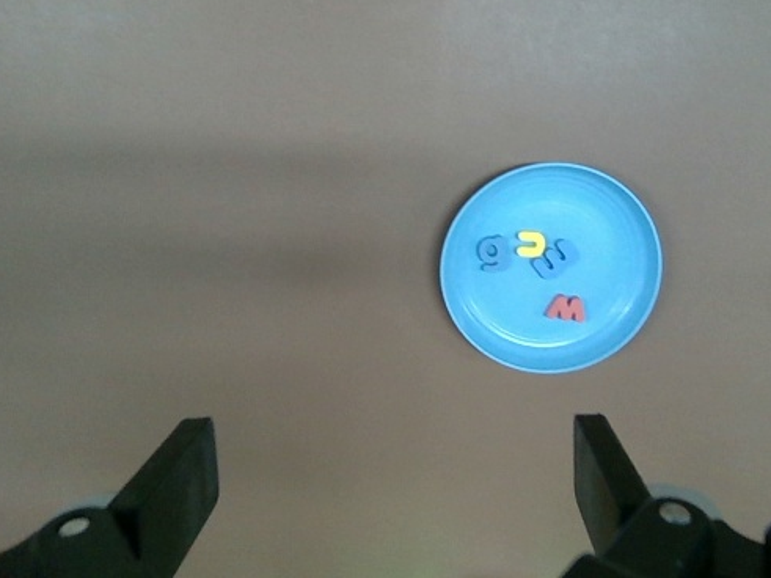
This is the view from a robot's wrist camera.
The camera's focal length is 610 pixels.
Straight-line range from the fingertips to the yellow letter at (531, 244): 40 centimetres.
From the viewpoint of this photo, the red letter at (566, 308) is 57 centimetres away.
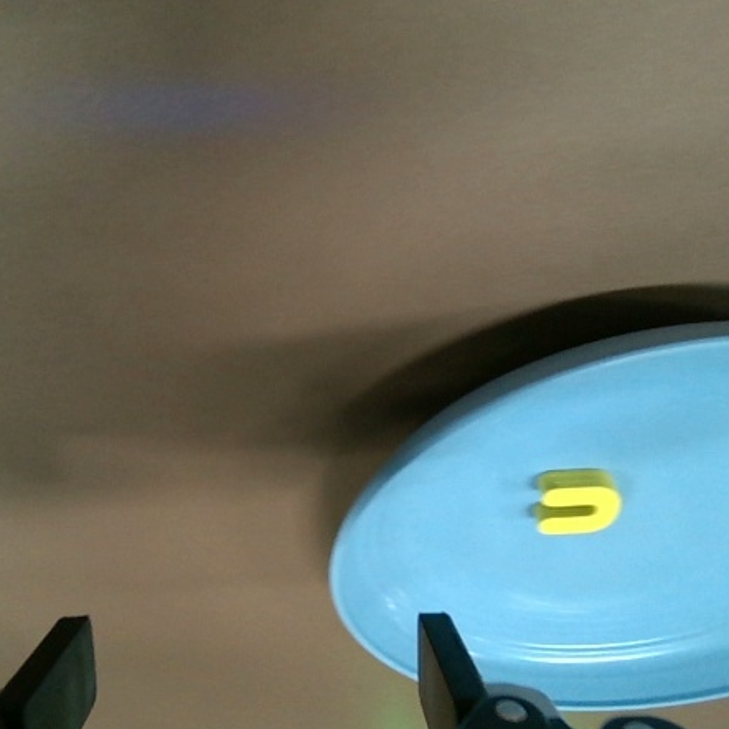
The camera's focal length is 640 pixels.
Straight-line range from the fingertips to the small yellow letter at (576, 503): 11 centimetres.
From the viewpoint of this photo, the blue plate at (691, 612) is 24 centimetres away.
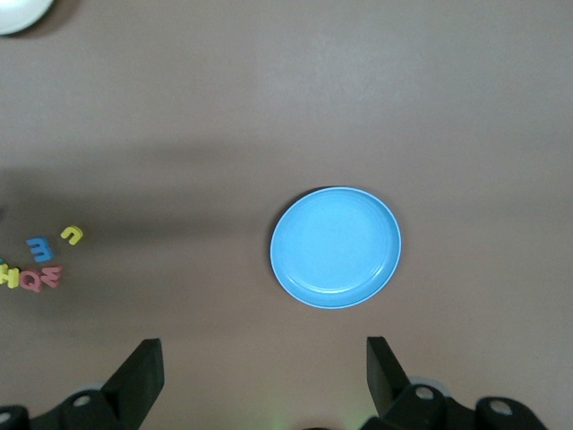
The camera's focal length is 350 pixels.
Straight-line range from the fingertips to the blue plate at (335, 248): 38 centimetres.
